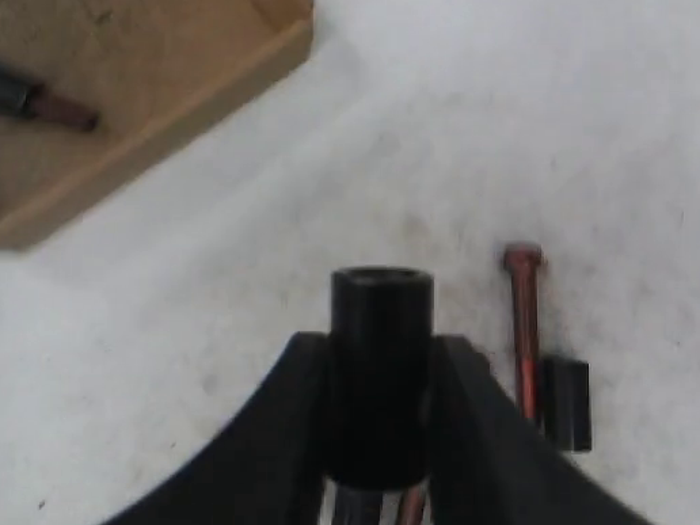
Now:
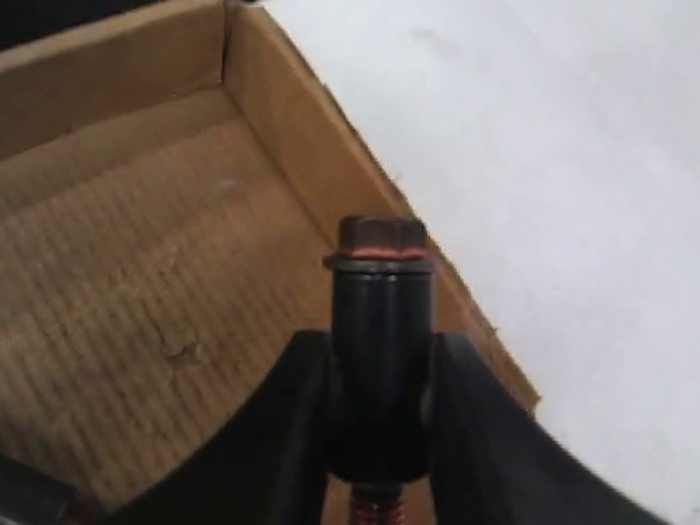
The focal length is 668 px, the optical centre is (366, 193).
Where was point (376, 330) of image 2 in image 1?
moved
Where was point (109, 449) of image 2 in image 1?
[60, 74]
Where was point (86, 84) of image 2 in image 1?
out of view
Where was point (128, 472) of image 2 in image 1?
[74, 86]
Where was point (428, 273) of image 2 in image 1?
moved
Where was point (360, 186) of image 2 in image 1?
out of view
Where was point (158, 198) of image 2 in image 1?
out of view
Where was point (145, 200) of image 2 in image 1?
out of view
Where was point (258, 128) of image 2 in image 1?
out of view
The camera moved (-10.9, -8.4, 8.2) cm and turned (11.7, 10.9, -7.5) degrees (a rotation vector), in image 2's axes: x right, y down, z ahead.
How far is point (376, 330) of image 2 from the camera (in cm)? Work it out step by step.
Match in image 1: it moved, so can't triangulate
Estimated depth ≈ 10.4 cm
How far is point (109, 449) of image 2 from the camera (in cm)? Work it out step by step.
Match in image 1: (60, 74)
Lens distortion: small
Without the rotation = (60, 74) rotated by (-11.7, -10.9, 7.5) degrees = (-89, 155)
Disparity in y = 155 - 449 = -294 px
Pixels from centre = 155 - 193 = -38 px
Depth = (focal length × move down - pixels from centre × move ahead) / disparity = (668 × (-8.4) - (-38) × 8.2) / (-294) = (-5611.2 - (-311.6)) / (-294) = -5299.6 / (-294) = 18.0 cm
